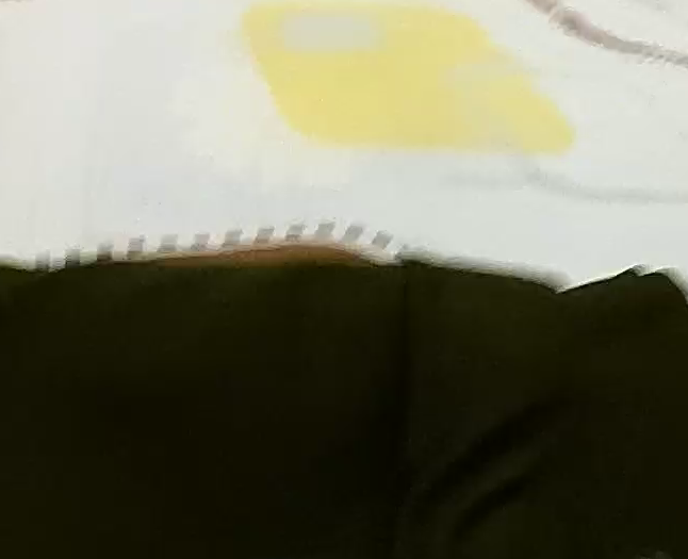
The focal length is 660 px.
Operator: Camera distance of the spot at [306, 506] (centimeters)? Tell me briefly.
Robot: The spot at [306, 506] appears at a camera distance of 14.8 cm.
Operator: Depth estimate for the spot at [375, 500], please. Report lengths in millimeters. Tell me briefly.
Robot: The spot at [375, 500] is at a depth of 151 mm.
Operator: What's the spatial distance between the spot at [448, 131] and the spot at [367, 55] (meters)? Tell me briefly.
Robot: Taking depth into account, the spot at [448, 131] and the spot at [367, 55] are 0.093 m apart.
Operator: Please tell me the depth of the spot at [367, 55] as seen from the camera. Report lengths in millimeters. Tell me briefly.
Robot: Measured from the camera, the spot at [367, 55] is 400 mm away.
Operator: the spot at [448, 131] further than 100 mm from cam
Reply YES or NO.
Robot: YES
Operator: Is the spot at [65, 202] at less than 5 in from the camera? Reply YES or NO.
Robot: NO
